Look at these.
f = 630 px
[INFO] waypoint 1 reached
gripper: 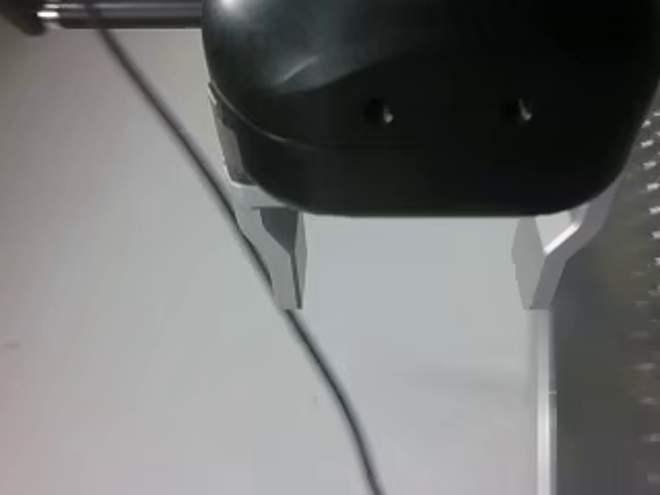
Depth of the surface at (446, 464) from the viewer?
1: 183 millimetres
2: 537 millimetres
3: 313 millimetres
3: 313 millimetres
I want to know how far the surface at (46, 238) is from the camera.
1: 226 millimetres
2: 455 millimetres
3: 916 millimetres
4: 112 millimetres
2: 455 millimetres
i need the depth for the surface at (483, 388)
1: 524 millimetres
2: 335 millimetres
2: 335 millimetres
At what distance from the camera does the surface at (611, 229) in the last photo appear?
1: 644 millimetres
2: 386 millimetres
2: 386 millimetres
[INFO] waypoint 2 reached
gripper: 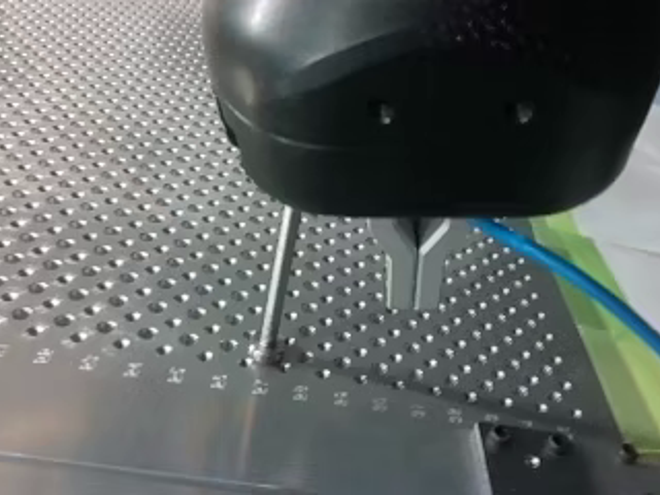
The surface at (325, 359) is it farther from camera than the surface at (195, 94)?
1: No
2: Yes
1: No
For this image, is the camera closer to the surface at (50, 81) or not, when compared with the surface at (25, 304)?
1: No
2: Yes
1: No
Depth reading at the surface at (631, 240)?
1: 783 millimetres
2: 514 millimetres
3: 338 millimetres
2: 514 millimetres
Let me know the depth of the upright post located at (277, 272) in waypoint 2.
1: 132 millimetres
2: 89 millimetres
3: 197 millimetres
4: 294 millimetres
4: 294 millimetres
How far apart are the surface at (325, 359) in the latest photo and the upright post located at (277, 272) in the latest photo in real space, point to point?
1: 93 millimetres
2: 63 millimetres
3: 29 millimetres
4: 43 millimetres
2: 63 millimetres
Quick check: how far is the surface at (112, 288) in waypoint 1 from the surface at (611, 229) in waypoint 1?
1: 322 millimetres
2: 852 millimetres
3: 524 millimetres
1: 322 millimetres
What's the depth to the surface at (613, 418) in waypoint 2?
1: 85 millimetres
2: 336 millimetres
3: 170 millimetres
2: 336 millimetres
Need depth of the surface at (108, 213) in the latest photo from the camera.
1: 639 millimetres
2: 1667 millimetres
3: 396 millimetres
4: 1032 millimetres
3: 396 millimetres
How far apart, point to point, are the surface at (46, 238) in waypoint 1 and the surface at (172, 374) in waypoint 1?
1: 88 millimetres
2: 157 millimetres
2: 157 millimetres
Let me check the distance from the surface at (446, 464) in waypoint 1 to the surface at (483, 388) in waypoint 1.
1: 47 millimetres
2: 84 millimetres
1: 47 millimetres
